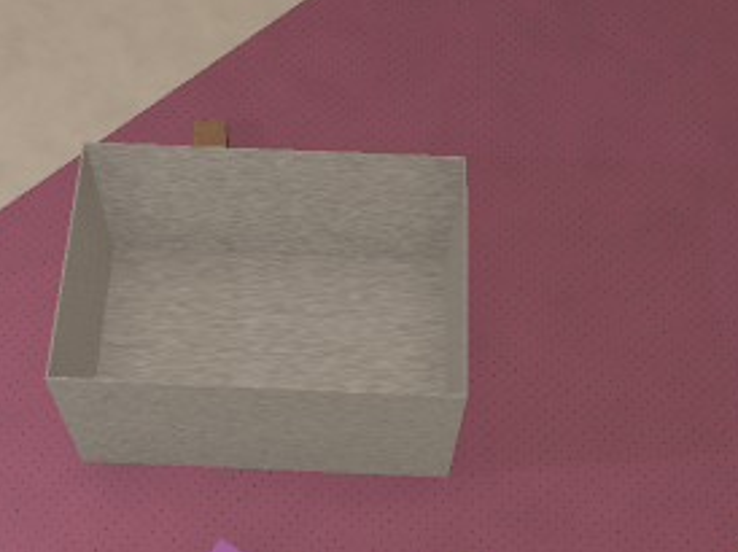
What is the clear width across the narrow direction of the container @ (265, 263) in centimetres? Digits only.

20.8

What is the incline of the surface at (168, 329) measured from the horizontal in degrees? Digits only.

0

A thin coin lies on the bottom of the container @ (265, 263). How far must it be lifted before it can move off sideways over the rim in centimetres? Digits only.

15.6

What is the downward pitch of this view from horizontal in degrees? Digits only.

59

